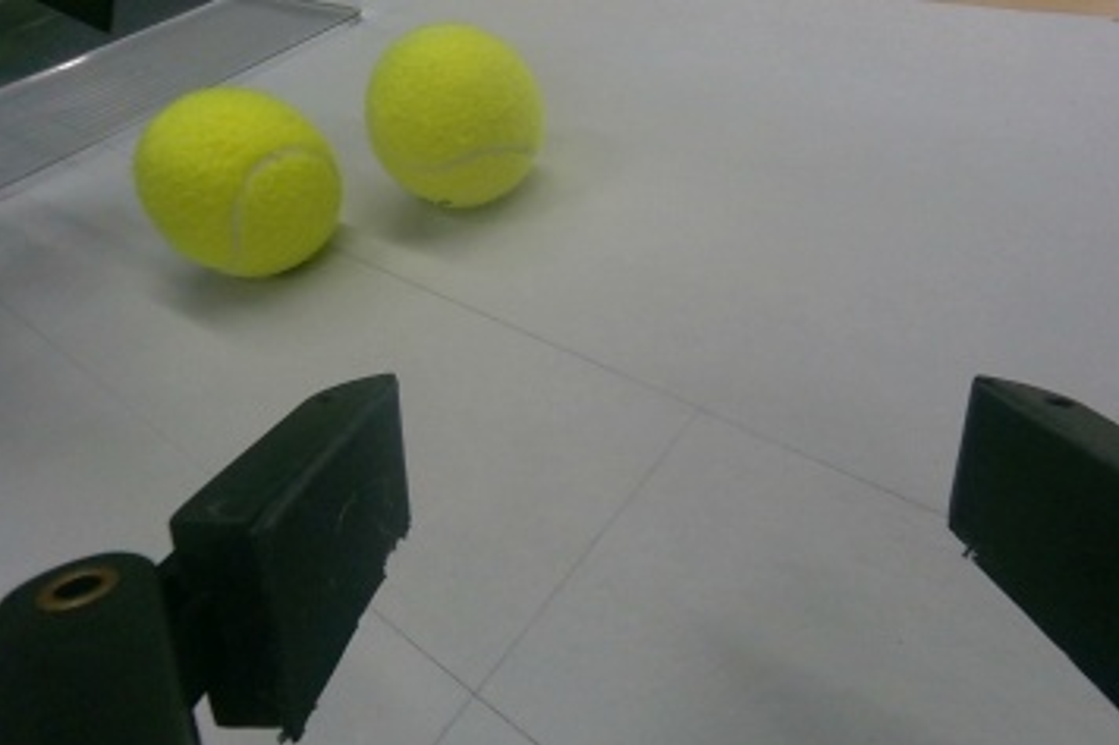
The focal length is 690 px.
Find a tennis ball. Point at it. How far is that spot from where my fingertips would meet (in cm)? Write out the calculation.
Where the fingertips would meet: pixel (669, 416), depth ≈ 11.2 cm
Tennis ball: pixel (240, 183), depth ≈ 22.6 cm
Ahead = object depth - fingertip depth = 22.6 - 11.2 = 11.4 cm
Right of the fingertips ≈ -13.3 cm
Down from the fingertips ≈ -7.1 cm
Total distance = √(ahead² + right² + down²) = √(11.4² + (-13.3)² + (-7.1)²) = 18.9 cm
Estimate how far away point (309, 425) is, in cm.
8.2
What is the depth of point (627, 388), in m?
0.20
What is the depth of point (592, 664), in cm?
15.0
